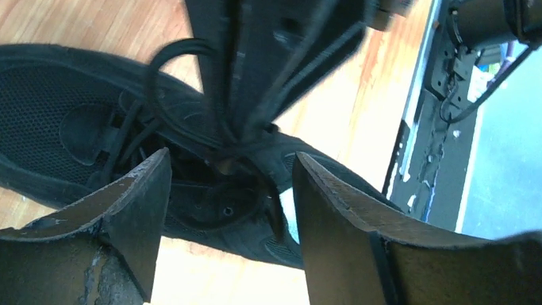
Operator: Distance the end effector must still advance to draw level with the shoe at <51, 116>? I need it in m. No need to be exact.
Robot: 0.02 metres more.
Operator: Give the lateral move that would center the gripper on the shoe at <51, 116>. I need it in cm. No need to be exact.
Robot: Something like 9 centimetres to the left.
